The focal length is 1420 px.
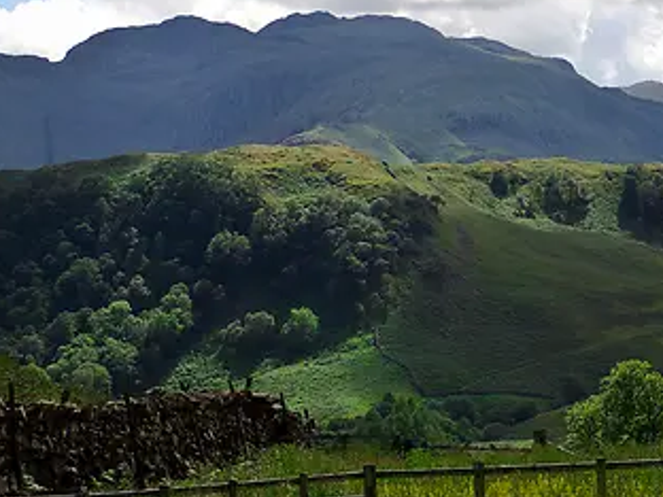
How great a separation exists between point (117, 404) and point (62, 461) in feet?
15.1

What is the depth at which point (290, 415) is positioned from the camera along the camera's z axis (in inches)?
2499

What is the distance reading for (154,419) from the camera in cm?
4859

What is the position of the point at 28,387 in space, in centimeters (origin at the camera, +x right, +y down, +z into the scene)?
(-1005, 468, 4975)

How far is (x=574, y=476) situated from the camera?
34.9m

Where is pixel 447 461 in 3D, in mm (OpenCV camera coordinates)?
(3914, 7237, 48155)

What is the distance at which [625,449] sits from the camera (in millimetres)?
47177

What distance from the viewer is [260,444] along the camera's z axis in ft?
193

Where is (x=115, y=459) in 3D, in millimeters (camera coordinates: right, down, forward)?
(-6541, 6502, 45159)

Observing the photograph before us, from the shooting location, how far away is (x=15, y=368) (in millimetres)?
52284

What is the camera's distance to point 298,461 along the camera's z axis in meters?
51.3

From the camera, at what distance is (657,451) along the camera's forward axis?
43.1 m

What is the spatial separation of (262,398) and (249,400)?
1.73 m

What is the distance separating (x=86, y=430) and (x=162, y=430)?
594cm

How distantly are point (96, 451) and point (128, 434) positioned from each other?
2398 millimetres

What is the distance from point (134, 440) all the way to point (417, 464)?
29.5 ft

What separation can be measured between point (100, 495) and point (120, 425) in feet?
49.4

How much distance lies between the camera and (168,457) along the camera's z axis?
49292 mm
